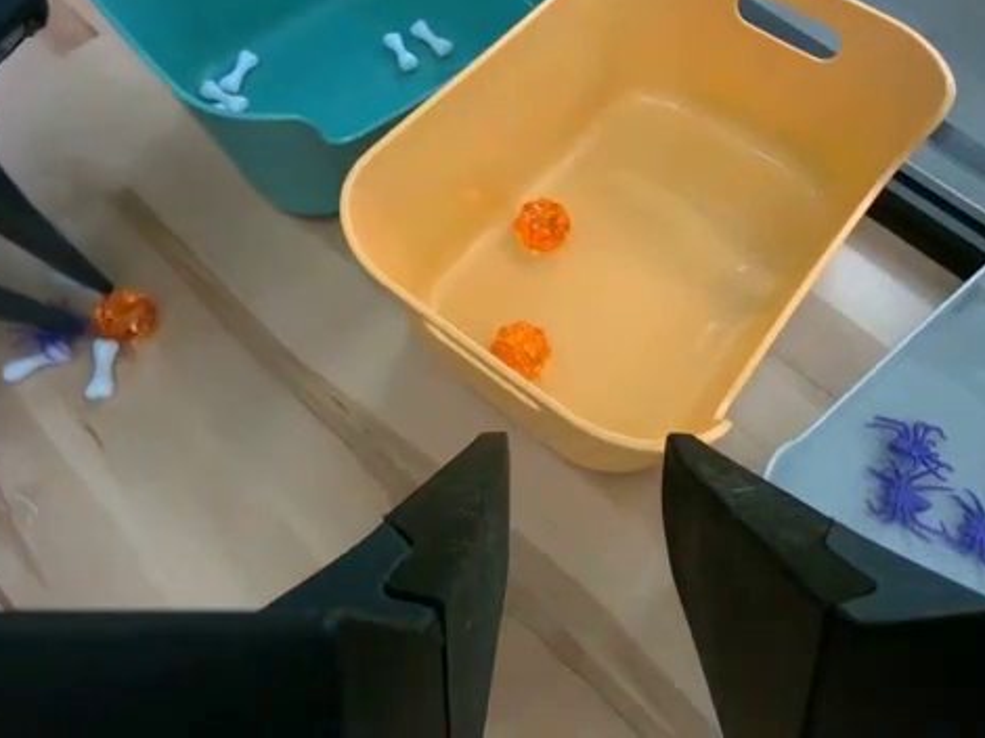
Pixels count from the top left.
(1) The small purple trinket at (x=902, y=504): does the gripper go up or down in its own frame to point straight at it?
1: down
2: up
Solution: 1
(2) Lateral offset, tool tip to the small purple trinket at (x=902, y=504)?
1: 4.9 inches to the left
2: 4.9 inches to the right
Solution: 2
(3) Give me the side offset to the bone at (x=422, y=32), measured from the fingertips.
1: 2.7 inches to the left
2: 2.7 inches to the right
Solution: 1
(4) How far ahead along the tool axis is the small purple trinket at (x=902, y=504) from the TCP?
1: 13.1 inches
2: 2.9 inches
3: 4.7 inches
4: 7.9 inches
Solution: 3
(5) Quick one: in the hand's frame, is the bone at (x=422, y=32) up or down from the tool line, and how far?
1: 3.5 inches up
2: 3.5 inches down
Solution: 1
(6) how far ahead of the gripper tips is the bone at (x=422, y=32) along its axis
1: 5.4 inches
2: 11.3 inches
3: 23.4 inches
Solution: 2
